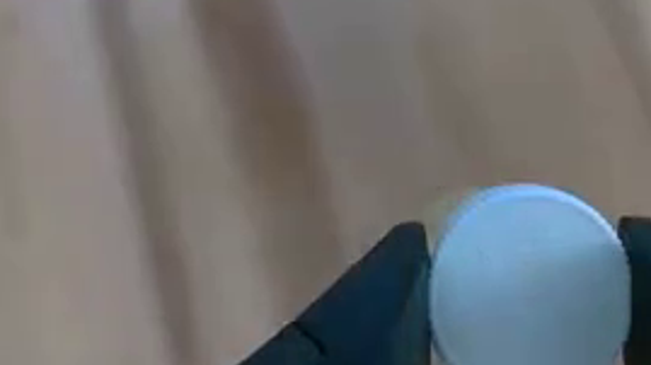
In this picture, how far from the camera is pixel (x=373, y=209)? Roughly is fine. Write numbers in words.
Thirty-seven centimetres

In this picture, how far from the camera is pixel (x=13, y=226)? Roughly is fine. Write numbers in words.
Thirty-eight centimetres

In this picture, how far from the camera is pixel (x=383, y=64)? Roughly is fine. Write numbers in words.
Thirty-eight centimetres

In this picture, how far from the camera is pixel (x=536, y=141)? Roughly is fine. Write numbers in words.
Thirty-seven centimetres

